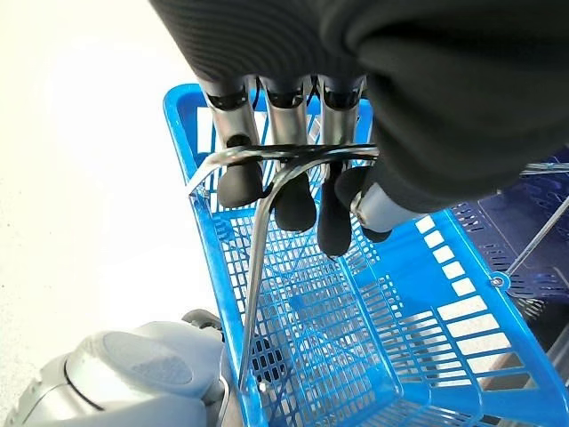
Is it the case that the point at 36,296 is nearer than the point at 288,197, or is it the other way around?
the point at 288,197

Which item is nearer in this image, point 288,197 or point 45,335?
point 288,197

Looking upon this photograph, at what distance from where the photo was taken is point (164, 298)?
57.0 cm

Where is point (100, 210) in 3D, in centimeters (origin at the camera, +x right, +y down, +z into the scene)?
(-40.2, -4.0, 58.9)

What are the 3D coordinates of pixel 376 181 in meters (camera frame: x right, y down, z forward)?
(0.028, -0.015, 0.090)

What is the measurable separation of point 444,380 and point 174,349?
35.7 cm

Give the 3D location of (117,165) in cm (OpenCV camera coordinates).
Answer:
(-38.6, -14.4, 62.4)

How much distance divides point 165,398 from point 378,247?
1.217 feet

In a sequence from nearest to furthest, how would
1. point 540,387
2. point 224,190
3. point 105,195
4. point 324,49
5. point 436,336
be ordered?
point 324,49 → point 224,190 → point 540,387 → point 436,336 → point 105,195

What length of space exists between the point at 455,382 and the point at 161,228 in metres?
0.590

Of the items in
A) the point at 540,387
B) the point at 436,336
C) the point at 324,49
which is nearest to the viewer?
the point at 324,49

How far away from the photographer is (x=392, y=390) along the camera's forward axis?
438 mm

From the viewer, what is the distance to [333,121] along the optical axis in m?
0.127

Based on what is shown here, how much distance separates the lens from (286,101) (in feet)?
0.392

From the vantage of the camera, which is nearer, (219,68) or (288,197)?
(219,68)

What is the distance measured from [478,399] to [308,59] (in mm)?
414

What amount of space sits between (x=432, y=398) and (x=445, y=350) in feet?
0.269

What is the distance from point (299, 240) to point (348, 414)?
27.2 centimetres

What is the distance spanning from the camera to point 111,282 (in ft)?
1.823

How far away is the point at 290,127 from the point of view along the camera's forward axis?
13.0 centimetres

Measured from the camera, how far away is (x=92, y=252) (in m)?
0.563

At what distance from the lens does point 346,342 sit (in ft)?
1.472

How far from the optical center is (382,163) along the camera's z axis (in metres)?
0.081
